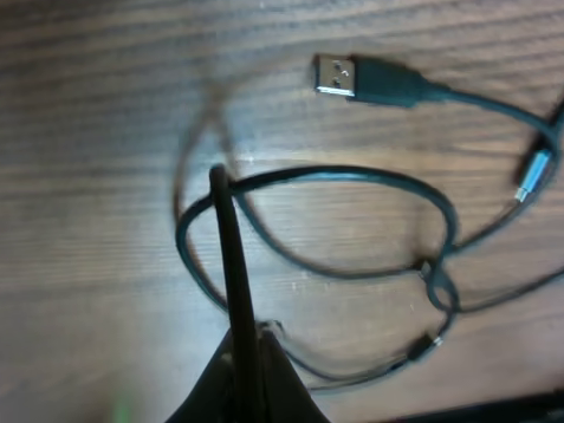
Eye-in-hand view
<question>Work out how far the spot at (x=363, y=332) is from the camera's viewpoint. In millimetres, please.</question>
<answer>281 mm</answer>
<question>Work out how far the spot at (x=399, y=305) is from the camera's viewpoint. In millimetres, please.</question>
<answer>266 mm</answer>
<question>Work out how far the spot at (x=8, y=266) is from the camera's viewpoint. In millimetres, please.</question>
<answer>167 mm</answer>
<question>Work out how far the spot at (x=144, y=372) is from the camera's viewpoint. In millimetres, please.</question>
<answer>257 mm</answer>
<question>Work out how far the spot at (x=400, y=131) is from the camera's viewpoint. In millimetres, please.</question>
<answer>166 mm</answer>
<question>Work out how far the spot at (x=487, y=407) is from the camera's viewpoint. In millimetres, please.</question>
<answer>469 mm</answer>
